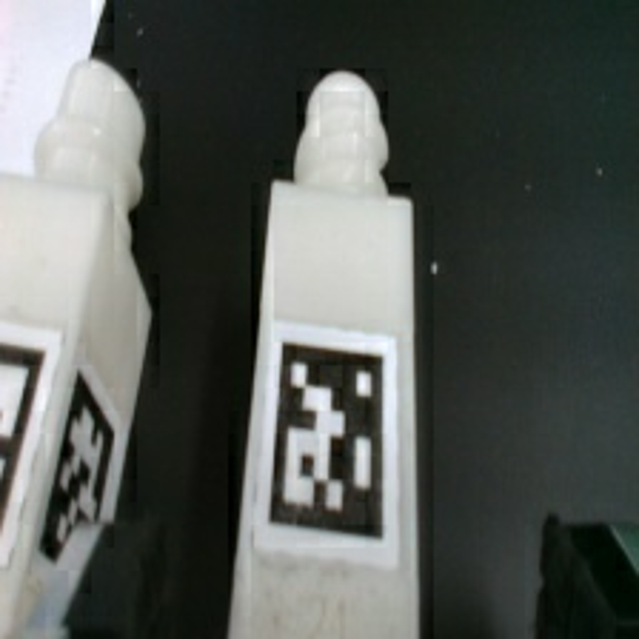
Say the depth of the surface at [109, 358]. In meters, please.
Roughly 0.097 meters.
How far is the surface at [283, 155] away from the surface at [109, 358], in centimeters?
Roughly 6.2 centimeters.
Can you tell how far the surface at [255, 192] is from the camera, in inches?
Roughly 5.3 inches.
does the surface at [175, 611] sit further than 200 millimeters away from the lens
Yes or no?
No.
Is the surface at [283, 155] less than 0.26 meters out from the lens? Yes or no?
Yes.
